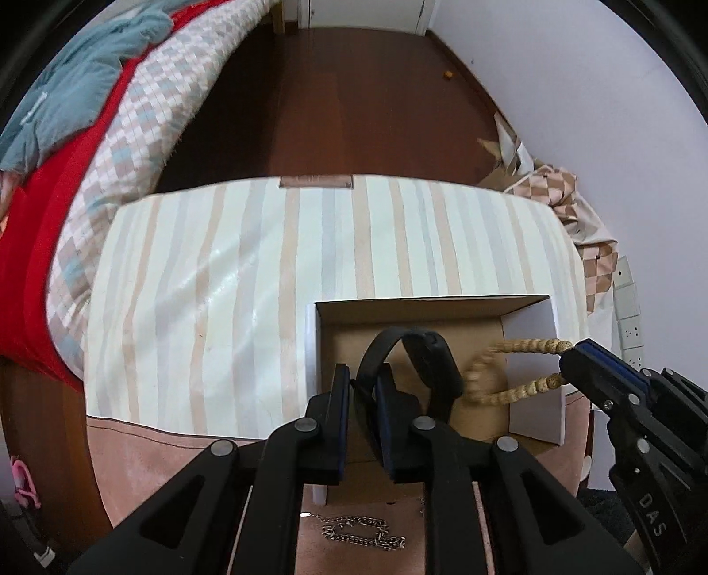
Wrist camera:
How far off is the striped cover at <266, 266> from whoever took this picture in inches? 8.8
Which is nearer in depth, the black wristband at <432, 363> or the open cardboard box at <434, 304>? black wristband
What's the range from the camera to the surface at <215, 386> in inches? 7.6
Find the depth of the surface at <179, 387>. Measure in inches. 7.4
Determine the distance from the open cardboard box at <434, 304> to the surface at <290, 404>. Measure in inches. 5.2
From the camera's point of view, is the surface at <158, 380> or the surface at <353, 107> farther away? surface at <353, 107>
